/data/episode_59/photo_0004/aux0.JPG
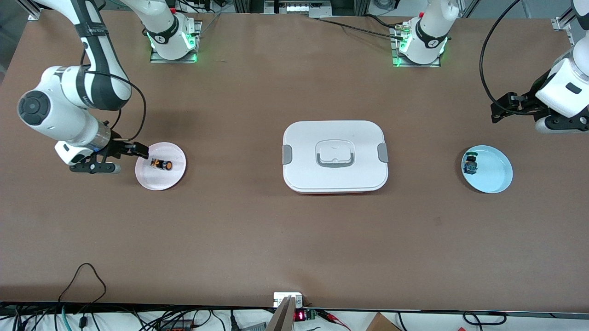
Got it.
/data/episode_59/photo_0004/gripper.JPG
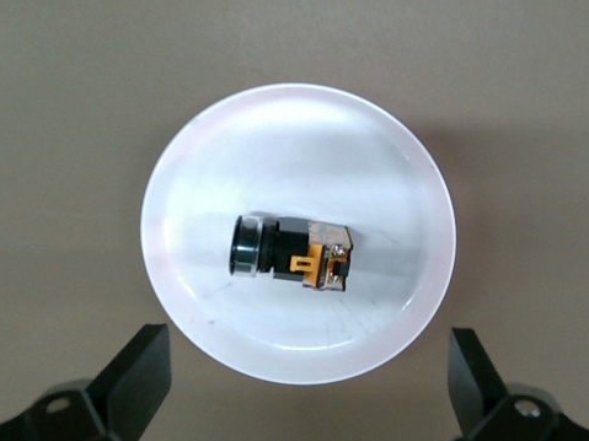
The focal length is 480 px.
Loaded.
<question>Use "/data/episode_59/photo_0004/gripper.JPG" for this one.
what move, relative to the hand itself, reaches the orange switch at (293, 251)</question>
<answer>17 mm left, 2 mm up and 98 mm forward</answer>
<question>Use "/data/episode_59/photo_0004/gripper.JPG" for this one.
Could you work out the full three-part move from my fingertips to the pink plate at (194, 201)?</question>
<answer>80 mm left, 23 mm up and 133 mm forward</answer>
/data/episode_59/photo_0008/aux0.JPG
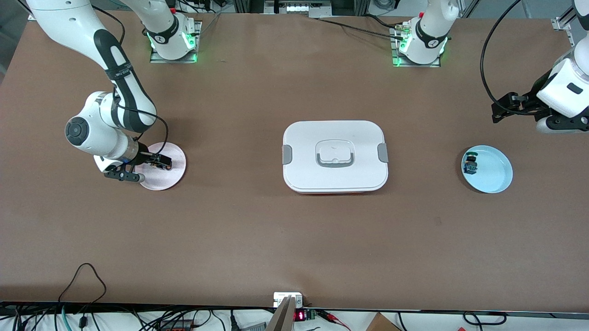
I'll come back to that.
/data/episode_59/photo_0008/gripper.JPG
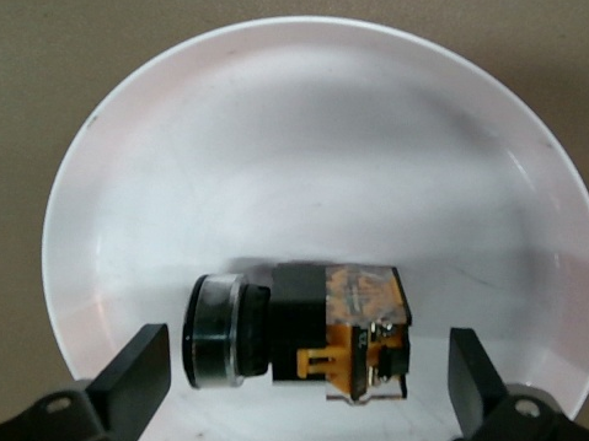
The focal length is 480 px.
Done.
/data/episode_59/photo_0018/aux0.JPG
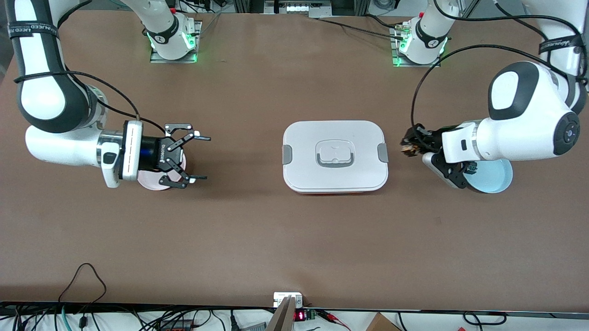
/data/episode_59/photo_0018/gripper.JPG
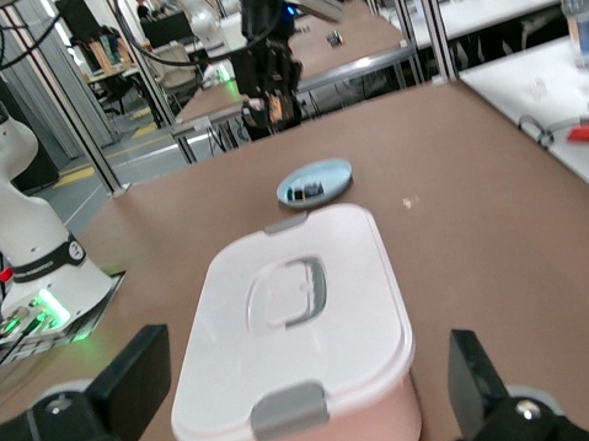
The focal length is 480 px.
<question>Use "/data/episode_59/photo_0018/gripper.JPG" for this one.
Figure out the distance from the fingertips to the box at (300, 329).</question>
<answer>319 mm</answer>
